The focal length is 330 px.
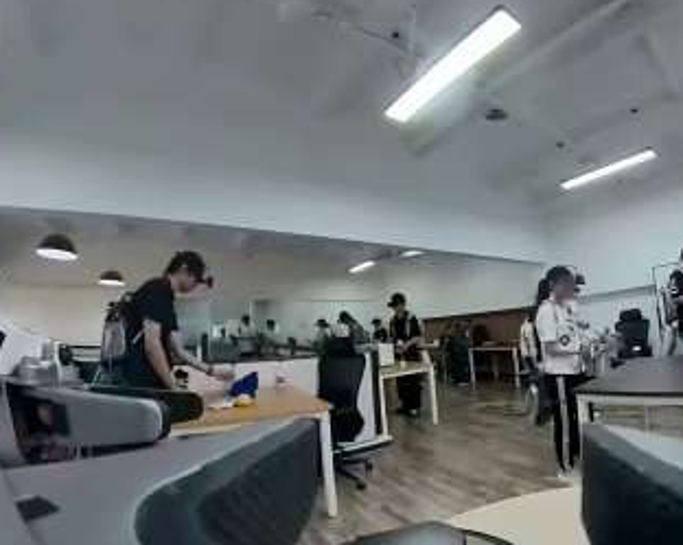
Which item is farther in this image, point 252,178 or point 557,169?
point 557,169

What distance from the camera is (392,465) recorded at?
2.749 m

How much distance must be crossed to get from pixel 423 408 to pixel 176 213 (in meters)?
4.089

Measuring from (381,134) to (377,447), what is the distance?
12.162 feet

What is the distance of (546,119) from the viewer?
10.647 ft

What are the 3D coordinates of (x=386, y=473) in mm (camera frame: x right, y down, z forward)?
(306, 1731, 2593)

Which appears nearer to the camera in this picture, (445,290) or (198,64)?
(198,64)

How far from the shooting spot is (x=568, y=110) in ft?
9.860

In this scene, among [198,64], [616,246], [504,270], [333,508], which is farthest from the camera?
[504,270]

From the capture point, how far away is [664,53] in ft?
5.877

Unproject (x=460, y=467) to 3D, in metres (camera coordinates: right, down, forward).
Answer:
(0.936, 1.699, 2.471)

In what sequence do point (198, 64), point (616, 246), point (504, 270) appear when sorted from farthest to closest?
point (504, 270)
point (616, 246)
point (198, 64)

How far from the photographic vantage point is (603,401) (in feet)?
4.505

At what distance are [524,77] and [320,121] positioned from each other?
229.3 cm

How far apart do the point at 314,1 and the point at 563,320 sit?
324.3 cm

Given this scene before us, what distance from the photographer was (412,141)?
4168 millimetres

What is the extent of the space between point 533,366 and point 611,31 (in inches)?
112.76

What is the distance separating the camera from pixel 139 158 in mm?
2816

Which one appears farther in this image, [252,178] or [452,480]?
[252,178]

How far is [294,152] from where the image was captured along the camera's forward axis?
11.571ft

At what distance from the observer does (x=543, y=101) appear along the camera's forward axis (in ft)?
9.800

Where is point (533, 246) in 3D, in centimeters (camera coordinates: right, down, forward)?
(330.2, -46.0, 506.2)

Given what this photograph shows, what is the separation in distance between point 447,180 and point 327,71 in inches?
88.47
